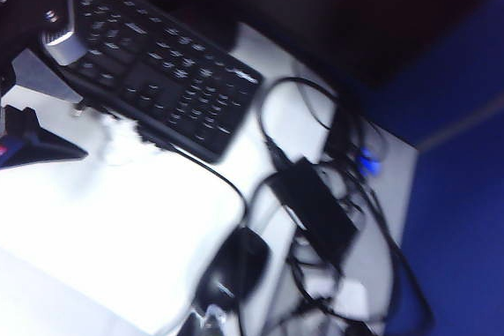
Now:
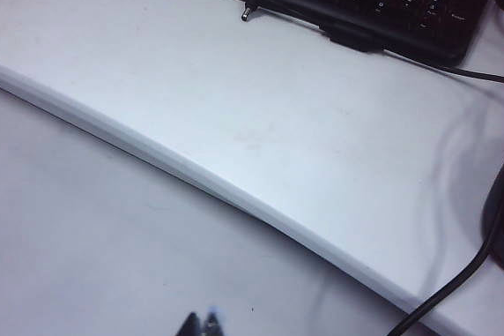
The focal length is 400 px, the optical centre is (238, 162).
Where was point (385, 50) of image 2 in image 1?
[175, 147]
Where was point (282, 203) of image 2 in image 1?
[88, 283]
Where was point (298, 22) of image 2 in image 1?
[118, 119]
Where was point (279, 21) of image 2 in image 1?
[103, 118]
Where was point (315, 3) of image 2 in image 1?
[130, 110]
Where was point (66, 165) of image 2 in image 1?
out of view
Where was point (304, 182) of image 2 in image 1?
[103, 266]
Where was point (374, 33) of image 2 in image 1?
[168, 138]
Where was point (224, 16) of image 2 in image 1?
[59, 111]
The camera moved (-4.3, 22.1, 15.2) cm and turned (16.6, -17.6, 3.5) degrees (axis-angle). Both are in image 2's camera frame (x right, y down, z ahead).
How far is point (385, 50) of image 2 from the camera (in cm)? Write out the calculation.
Match in image 1: (175, 147)
Lens distortion: small
Corrected for the turn = (175, 147) rotated by (-16.6, 17.6, -3.5) degrees = (302, 266)
Parallax in y = 266 - 50 = 216 px
Pixels from centre = 266 - 162 = 104 px
Depth = (focal length * move down - pixels from centre * move ahead) / parallax = (400 * 22.1 - 104 * 15.2) / 216 = (8840 - 1580.8) / 216 = 7259.2 / 216 = 33.6 cm
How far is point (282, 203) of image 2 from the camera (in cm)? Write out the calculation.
Match in image 1: (88, 283)
Lens distortion: small
Corrected for the turn = (88, 283) rotated by (-16.6, 17.6, -3.5) degrees = (218, 419)
Parallax in y = 419 - 203 = 216 px
Pixels from centre = 419 - 162 = 257 px
Depth = (focal length * move down - pixels from centre * move ahead) / parallax = (400 * 22.1 - 257 * 15.2) / 216 = (8840 - 3906.4) / 216 = 4933.6 / 216 = 22.8 cm
